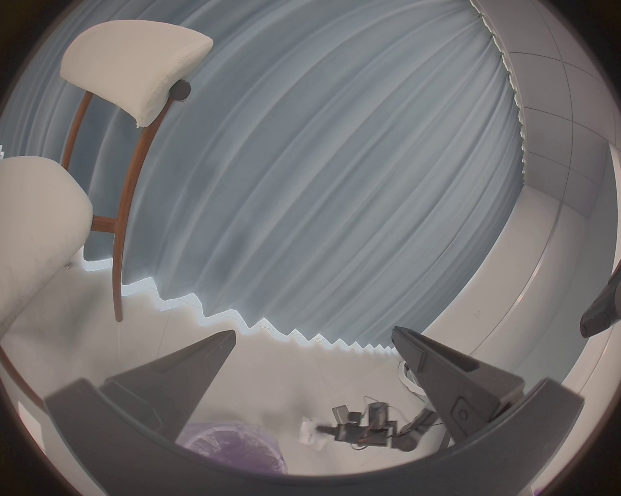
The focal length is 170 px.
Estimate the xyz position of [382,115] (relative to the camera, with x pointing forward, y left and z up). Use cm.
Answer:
(51.3, -27.7, 50.8)

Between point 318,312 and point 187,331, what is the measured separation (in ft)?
2.136

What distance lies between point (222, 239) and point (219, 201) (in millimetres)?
174

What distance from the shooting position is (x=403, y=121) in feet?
1.710

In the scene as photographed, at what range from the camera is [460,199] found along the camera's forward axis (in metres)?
0.801

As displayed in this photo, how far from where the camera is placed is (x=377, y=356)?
136.6 cm

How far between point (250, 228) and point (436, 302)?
1717 mm

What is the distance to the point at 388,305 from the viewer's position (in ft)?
3.454

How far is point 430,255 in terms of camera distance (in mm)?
942

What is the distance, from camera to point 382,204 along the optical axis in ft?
2.212

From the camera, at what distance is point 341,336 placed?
1.069 meters

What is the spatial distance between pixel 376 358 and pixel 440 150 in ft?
5.432

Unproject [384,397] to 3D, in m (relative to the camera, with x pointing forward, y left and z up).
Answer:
(0.899, -0.541, -1.085)

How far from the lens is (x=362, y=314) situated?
101.5cm

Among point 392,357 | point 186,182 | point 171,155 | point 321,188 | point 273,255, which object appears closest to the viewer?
point 171,155

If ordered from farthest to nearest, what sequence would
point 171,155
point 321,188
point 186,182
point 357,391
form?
point 357,391 → point 321,188 → point 186,182 → point 171,155

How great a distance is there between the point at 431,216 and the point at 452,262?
2.002ft

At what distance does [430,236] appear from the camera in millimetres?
862

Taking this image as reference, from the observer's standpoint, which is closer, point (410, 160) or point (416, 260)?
point (410, 160)

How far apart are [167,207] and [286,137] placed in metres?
0.449

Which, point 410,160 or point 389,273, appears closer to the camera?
point 410,160

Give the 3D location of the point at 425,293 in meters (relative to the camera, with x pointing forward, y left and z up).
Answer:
(1.135, -0.898, -0.356)

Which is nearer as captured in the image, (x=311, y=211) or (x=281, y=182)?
(x=281, y=182)
